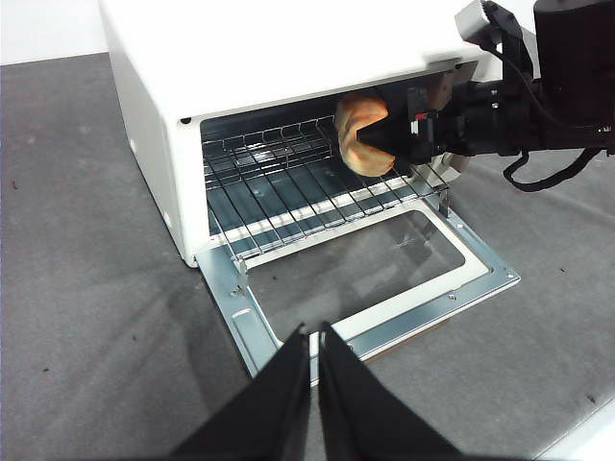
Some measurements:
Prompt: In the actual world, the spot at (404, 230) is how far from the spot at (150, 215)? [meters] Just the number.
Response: 0.297

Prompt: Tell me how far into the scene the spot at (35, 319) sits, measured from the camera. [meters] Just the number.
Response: 0.396

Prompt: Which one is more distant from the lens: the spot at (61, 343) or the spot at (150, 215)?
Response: spot at (150, 215)

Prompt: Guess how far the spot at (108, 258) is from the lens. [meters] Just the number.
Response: 0.449

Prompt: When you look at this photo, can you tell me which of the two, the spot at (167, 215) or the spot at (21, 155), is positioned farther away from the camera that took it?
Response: spot at (21, 155)

